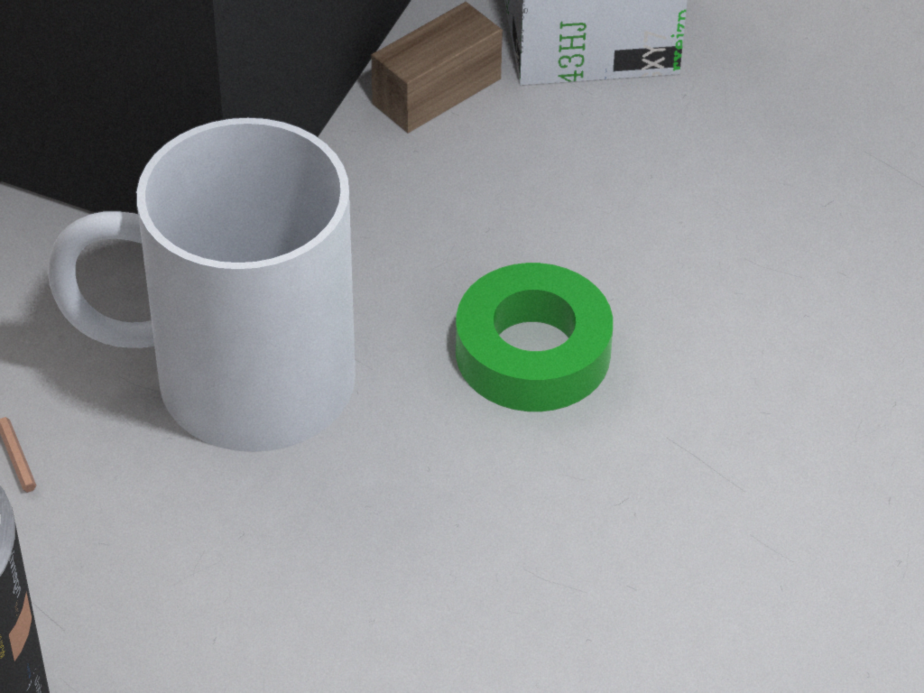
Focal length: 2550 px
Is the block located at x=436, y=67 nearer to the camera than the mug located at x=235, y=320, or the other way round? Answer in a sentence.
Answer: The mug is in front.
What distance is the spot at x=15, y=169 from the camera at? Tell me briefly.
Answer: Roughly 104.6 centimetres from the viewpoint.
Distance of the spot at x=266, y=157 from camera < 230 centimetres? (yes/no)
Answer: yes
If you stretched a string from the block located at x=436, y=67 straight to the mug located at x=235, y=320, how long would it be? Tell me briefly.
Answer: roughly 20.1 centimetres
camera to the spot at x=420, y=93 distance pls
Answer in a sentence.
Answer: It's about 106.9 centimetres away.
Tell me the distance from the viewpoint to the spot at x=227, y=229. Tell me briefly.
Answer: 97.7 centimetres, roughly.
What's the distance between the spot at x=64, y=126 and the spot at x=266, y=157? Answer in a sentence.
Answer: I get 10.7 centimetres.
